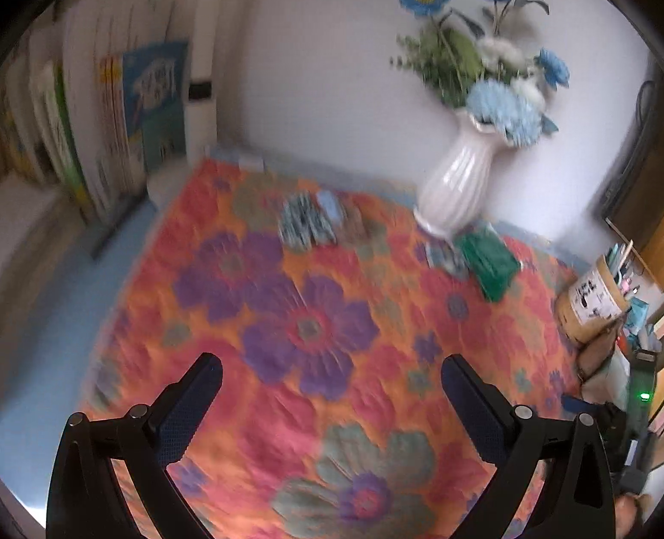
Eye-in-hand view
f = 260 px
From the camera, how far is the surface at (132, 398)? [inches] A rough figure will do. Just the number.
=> 5
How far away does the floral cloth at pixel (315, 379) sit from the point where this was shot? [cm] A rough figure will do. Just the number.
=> 18
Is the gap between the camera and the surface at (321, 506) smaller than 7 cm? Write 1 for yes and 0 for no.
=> 0
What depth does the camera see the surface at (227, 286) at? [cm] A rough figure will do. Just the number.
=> 22
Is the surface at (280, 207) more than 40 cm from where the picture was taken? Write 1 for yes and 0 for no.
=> 0
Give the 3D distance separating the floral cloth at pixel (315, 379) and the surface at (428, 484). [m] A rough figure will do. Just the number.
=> 0.13
